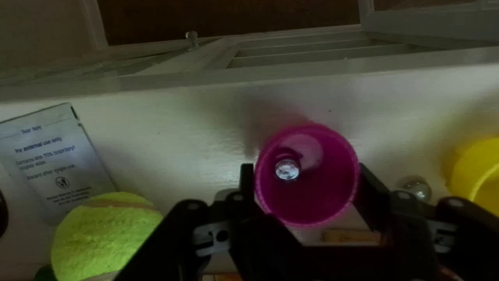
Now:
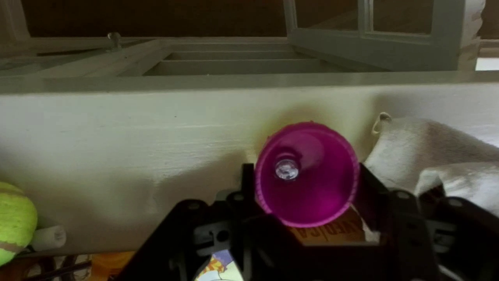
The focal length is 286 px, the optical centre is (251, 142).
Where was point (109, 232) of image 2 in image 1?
hidden
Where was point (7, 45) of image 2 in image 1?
[91, 55]
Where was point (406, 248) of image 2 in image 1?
on the gripper
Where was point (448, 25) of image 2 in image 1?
out of view
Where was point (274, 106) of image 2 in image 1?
[468, 91]
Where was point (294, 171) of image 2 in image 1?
moved
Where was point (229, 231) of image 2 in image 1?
on the gripper
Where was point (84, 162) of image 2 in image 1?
[217, 169]
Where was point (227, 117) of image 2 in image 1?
[399, 109]
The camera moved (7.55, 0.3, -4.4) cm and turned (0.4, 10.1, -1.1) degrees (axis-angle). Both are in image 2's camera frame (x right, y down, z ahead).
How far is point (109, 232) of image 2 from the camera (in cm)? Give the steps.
In image 1: hidden, so can't triangulate
Depth ~ 25.1 cm
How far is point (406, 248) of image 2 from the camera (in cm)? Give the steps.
In image 1: it moves with the camera, so can't triangulate
Depth ~ 8.5 cm
